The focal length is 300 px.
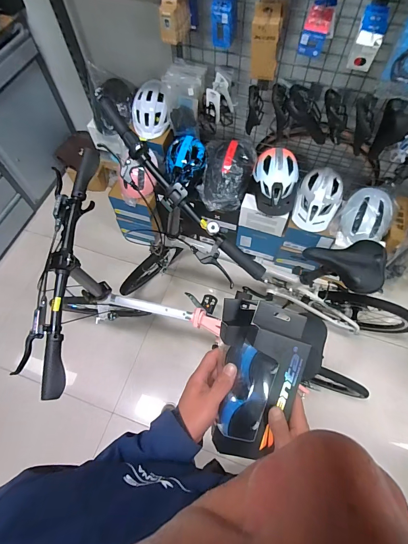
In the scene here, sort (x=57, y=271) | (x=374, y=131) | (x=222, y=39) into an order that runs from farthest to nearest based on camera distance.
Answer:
(x=374, y=131), (x=222, y=39), (x=57, y=271)

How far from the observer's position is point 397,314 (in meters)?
1.259

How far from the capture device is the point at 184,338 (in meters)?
1.683

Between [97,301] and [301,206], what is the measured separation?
1.011 meters

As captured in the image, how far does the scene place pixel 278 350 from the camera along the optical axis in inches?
17.97

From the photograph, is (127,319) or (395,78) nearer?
(395,78)

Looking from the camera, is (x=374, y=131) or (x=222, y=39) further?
(x=374, y=131)

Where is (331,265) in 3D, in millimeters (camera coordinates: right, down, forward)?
(404, -22, 956)

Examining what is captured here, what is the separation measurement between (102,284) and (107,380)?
66.7 cm

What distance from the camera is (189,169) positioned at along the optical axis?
1.497 meters

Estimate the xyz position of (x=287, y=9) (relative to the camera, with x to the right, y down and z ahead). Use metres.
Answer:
(0.284, -0.887, 1.017)

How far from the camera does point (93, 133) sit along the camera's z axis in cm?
161.6

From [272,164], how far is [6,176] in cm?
144.3

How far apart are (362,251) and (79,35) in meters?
1.563

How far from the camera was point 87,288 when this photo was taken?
3.037ft

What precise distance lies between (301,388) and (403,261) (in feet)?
2.370

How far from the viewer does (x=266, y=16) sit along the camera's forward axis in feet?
3.147

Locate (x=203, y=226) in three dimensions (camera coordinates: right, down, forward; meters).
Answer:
(-0.002, -0.114, 0.746)

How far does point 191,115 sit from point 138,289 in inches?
36.43

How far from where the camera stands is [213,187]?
148.2 cm

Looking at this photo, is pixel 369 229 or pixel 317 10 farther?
pixel 369 229

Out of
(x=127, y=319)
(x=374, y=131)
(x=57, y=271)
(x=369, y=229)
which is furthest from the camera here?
(x=127, y=319)

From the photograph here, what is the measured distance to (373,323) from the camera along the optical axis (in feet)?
4.493
